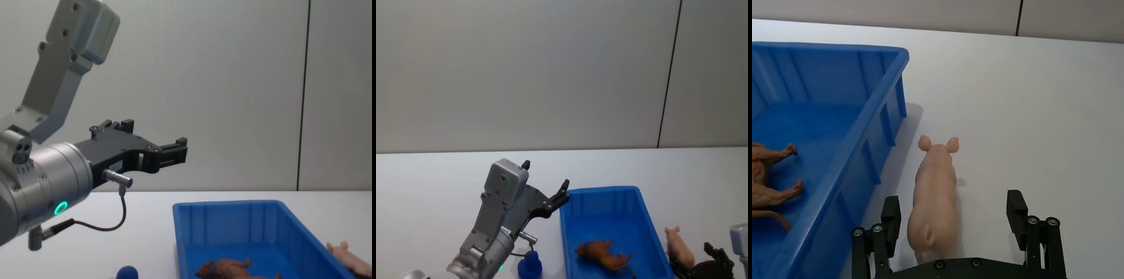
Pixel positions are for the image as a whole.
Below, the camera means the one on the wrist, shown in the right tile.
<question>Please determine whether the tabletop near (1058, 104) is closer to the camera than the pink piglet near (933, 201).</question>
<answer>nope</answer>
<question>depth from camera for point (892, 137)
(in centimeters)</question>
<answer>Close to 26.0 centimeters.</answer>
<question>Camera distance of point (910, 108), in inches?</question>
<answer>About 12.8 inches from the camera.</answer>
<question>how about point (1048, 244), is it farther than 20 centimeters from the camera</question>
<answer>nope</answer>
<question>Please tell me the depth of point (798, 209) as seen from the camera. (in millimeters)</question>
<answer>Somewhere near 220 millimeters.</answer>
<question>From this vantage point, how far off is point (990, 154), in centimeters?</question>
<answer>I'd say 26.5 centimeters.</answer>
